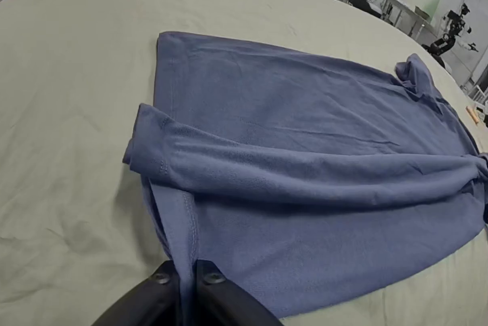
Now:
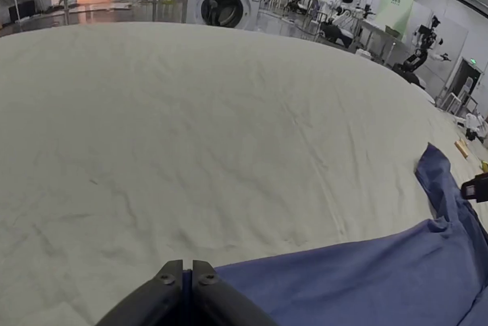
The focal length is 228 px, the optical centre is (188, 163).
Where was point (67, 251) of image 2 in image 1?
[89, 89]
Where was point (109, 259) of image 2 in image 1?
[123, 91]
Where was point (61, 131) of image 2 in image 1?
[93, 28]
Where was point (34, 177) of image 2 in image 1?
[68, 53]
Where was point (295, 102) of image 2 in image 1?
[300, 26]
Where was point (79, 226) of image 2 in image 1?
[102, 75]
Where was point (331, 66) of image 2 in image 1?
[345, 15]
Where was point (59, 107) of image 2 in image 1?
[91, 17]
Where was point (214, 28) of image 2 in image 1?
out of view
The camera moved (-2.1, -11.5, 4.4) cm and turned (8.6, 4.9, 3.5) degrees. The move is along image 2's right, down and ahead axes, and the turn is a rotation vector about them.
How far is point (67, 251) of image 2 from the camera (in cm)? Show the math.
Match in image 1: (89, 89)
Lens distortion: too large to triangulate
Depth ≈ 17.2 cm
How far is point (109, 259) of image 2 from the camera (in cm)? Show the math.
Match in image 1: (123, 91)
Lens distortion: too large to triangulate
Depth ≈ 17.4 cm
